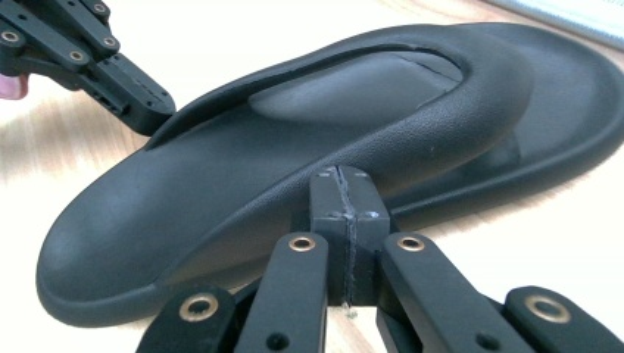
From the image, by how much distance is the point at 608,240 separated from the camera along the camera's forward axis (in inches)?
4.90

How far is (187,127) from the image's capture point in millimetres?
172

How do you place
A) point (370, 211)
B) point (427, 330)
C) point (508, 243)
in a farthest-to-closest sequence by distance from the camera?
point (508, 243) > point (370, 211) > point (427, 330)

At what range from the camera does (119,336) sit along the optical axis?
148 mm

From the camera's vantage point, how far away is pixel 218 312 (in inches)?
2.13

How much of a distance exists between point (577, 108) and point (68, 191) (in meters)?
0.294

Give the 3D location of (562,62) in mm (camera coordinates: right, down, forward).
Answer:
(130, -59, 164)

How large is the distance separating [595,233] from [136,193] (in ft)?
0.685

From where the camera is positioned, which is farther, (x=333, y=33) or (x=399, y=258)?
(x=333, y=33)

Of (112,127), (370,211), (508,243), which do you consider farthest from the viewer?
(112,127)

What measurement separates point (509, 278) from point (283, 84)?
0.138m

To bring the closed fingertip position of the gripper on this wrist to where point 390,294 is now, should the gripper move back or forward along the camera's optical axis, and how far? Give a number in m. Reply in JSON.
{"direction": "back", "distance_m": 0.043}

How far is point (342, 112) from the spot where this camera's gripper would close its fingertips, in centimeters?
5.6

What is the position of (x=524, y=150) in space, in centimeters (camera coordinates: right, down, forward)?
(9.2, -1.1, 13.6)

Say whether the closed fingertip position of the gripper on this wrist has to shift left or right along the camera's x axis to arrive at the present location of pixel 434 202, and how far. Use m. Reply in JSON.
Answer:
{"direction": "right", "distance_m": 0.039}

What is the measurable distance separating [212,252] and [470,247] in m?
0.105

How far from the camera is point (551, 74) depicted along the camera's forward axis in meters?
0.161

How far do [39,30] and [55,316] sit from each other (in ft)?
0.424

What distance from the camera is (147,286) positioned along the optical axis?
0.426 feet

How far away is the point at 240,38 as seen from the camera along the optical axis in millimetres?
254

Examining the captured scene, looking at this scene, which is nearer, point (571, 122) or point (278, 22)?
point (571, 122)

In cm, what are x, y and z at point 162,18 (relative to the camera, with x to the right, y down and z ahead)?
(-14.1, -15.0, 30.1)

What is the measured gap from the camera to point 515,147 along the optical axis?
0.449 ft

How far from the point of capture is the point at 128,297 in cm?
13.0

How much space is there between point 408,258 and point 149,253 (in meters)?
0.120

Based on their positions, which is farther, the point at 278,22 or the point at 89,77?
the point at 278,22

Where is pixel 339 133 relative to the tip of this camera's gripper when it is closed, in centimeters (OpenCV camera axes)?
(0.4, -2.7, 3.9)
